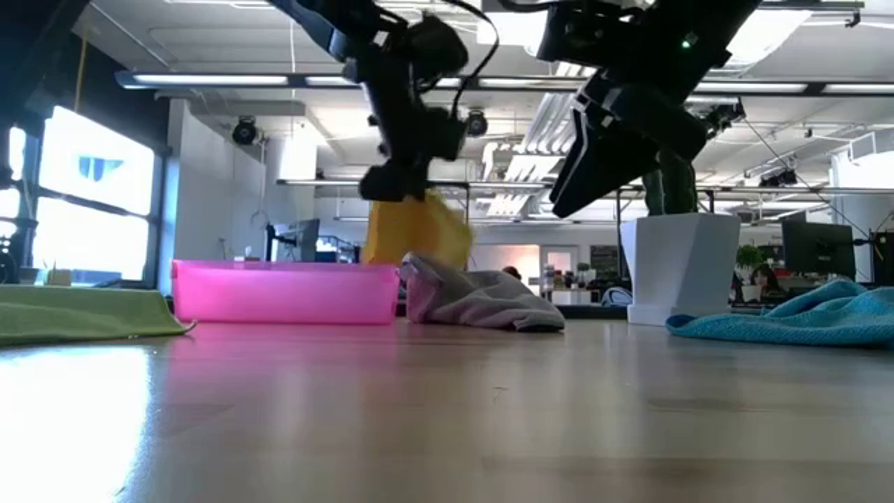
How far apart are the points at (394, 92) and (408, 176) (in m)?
0.098
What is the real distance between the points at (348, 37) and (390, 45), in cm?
5.8
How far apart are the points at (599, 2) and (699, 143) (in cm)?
10.4
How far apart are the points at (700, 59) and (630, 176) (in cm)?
8.2
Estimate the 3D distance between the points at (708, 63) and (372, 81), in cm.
34.6
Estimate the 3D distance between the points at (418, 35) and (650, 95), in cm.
38.2
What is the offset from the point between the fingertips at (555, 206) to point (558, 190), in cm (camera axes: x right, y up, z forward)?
0.5, 1.4, 1.2
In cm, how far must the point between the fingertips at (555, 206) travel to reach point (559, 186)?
2.1
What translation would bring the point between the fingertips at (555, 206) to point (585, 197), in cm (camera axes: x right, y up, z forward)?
1.4, 0.3, -3.3
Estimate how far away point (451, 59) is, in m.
0.557
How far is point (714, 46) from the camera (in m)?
0.285
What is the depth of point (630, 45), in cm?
28.7
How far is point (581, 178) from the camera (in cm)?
32.1
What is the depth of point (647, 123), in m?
0.244
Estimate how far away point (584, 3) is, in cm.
27.2
